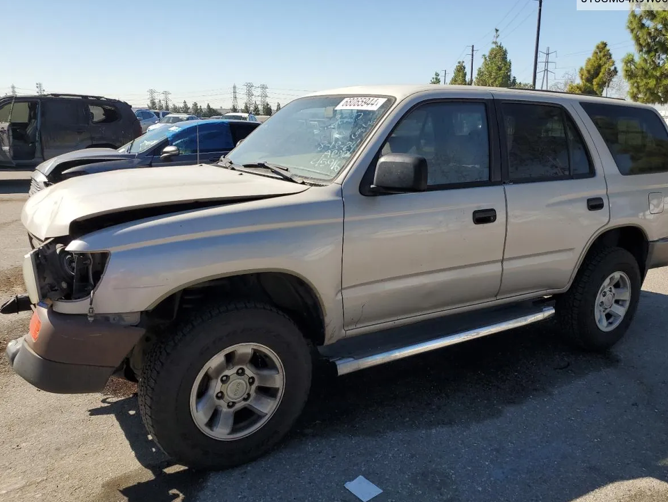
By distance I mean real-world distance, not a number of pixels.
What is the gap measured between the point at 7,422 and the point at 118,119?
1163cm

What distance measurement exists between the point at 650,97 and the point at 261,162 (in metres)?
28.5

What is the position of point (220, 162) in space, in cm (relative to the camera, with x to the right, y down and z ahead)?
(-84, -65, 421)

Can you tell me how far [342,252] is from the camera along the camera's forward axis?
125 inches

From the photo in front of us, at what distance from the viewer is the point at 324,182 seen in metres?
3.30

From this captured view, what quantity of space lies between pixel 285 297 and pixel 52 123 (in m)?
12.3

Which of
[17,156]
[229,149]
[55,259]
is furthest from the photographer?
[17,156]

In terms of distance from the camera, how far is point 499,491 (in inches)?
114

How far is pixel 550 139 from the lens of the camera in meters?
4.17

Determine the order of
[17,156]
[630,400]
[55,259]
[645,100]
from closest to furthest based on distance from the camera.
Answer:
[55,259] → [630,400] → [17,156] → [645,100]

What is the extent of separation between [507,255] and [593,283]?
41.5 inches

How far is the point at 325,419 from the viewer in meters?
3.56

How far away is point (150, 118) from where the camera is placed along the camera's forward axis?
31.0 metres

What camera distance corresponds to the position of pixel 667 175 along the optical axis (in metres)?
4.77

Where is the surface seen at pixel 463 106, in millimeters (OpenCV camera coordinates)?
(869, -968, 3802)

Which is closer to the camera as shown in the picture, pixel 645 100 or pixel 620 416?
pixel 620 416

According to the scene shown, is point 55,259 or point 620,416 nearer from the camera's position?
point 55,259

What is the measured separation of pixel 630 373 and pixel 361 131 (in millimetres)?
2829

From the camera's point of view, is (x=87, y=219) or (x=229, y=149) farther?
(x=229, y=149)

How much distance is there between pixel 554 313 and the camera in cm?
459

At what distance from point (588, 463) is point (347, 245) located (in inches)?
71.8

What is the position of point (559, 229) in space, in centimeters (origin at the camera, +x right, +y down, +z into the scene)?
(164, -16, 409)

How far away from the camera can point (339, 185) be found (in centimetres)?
322
